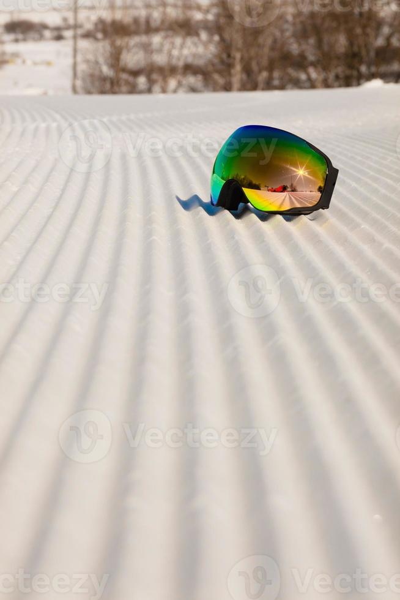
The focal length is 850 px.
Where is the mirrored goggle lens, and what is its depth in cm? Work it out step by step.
Position in the image: (271, 168)
Edge pixels: (217, 156), (323, 182)
Apparent size = √((323 - 217)² + (182 - 156)²) = 109 px
True size ≈ 15.5 cm
Depth = focal length × true size / apparent size = 850 × 15.5 / 109 = 120.9 cm
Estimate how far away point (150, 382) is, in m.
0.801
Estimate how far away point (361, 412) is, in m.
0.755
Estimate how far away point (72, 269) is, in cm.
105.8
